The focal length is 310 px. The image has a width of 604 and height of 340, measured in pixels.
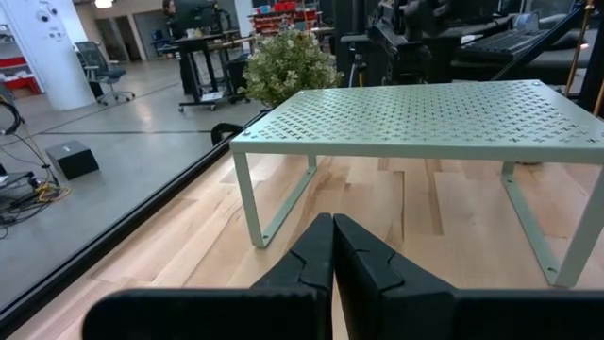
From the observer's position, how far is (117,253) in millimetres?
428

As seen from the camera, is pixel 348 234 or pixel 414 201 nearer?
pixel 348 234

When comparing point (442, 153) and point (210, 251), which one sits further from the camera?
point (210, 251)

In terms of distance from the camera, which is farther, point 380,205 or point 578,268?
point 380,205

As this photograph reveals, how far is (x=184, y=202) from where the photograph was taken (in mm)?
517

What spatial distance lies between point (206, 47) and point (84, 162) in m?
1.636

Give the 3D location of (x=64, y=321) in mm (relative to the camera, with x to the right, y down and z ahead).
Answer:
(-262, 162, 330)

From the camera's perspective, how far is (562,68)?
0.768m

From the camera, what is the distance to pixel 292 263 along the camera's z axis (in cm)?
6.8

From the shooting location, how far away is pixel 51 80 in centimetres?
339.1

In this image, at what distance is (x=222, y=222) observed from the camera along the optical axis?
44.9 cm

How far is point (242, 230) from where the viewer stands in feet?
1.403

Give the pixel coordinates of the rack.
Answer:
(426, 112)

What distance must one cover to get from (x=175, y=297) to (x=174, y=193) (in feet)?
1.823

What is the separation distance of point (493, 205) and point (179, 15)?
143.30 inches

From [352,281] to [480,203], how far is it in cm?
41.4

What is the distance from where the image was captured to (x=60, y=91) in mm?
3476

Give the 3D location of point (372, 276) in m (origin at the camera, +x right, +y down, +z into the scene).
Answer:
(0.014, 0.022, 0.064)
